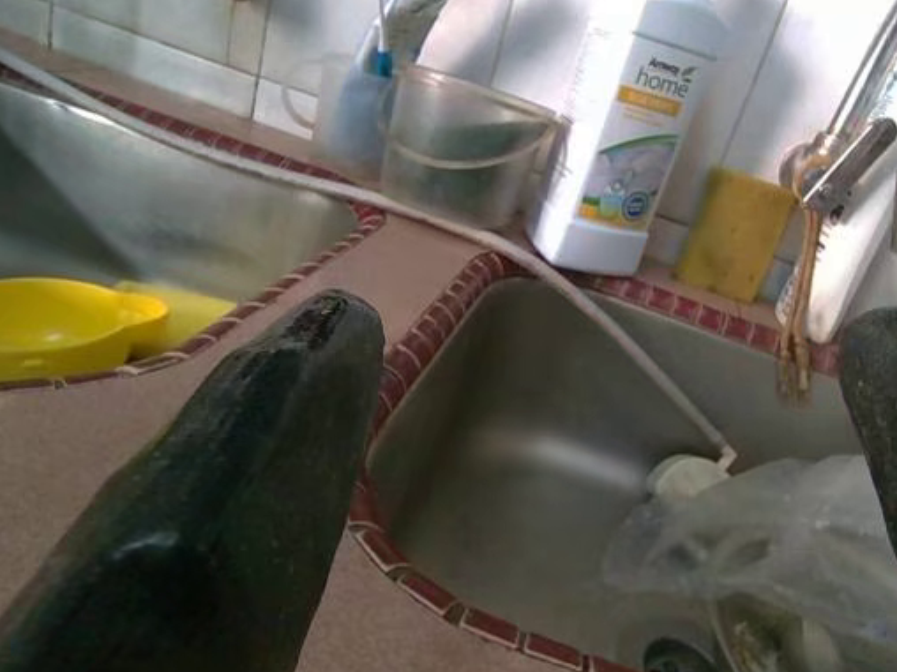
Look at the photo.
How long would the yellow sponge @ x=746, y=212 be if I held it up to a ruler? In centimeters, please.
9.0 cm

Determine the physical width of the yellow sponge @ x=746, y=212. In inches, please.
2.4 in

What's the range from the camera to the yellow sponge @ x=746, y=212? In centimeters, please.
52.5 cm

